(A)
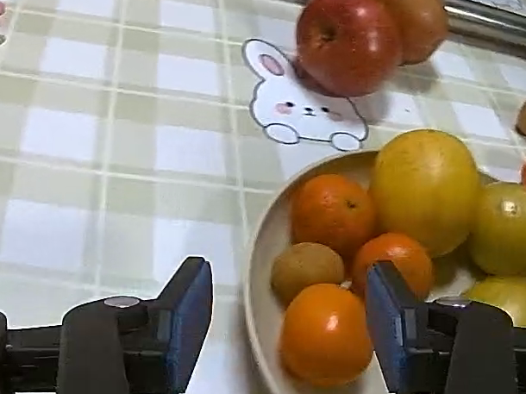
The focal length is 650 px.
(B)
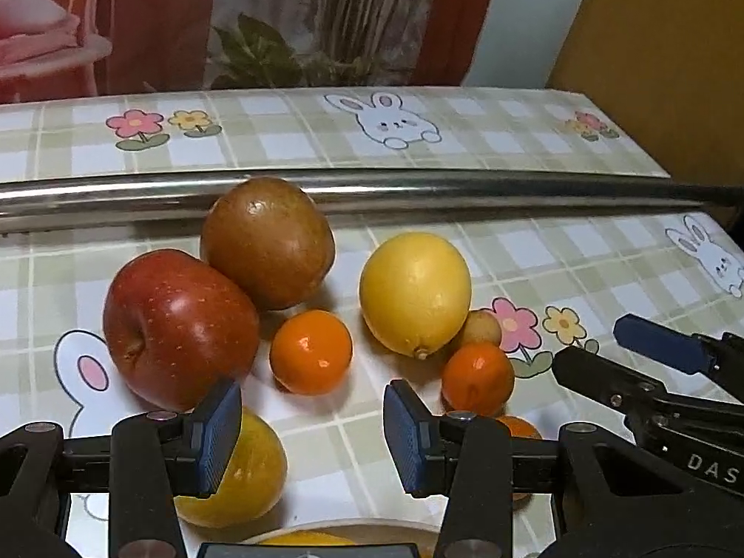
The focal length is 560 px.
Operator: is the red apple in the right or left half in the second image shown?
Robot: left
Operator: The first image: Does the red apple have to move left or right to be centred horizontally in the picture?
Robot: left
